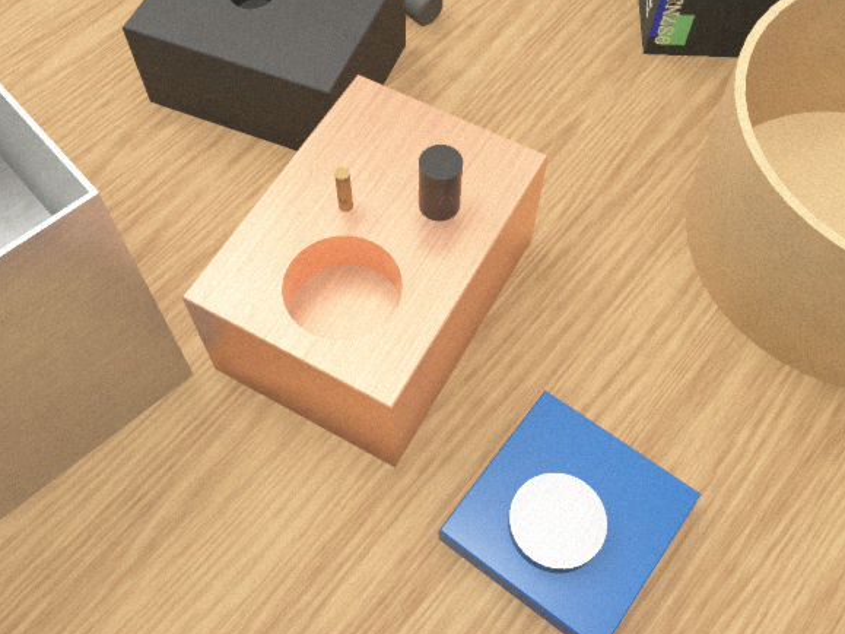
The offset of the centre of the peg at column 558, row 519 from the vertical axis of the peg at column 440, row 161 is 10 cm.
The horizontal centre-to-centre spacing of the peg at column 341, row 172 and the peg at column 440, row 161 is 3 cm.
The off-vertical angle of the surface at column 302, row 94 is 0°.
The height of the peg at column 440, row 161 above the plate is 2 cm.
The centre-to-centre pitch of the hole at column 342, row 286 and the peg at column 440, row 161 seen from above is 4 cm.
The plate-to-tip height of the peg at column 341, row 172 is 2 cm.
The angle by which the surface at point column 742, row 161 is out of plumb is 0°.
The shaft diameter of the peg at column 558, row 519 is 3 cm.
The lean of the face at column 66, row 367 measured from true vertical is 0°.
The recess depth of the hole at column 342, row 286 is 2 cm.
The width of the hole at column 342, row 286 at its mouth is 4 cm.
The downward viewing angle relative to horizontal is 62°.
